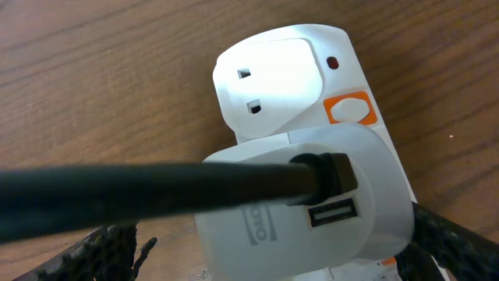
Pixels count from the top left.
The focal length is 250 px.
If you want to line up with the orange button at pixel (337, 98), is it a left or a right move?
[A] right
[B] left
A
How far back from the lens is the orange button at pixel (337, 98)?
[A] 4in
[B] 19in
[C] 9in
A
